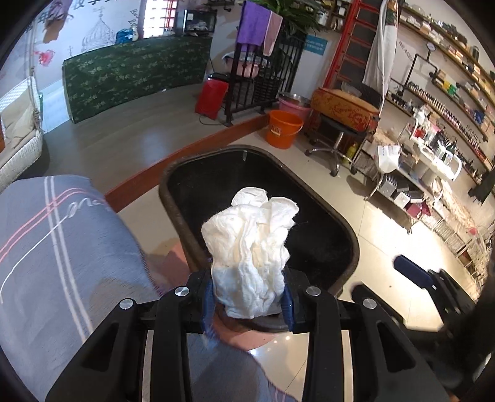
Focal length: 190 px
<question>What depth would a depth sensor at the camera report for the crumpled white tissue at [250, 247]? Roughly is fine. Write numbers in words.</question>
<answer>Nine centimetres.</answer>
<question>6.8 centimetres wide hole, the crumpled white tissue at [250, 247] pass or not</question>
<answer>Yes.</answer>
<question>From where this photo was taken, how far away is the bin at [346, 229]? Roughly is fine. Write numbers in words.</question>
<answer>Twenty-four centimetres.</answer>
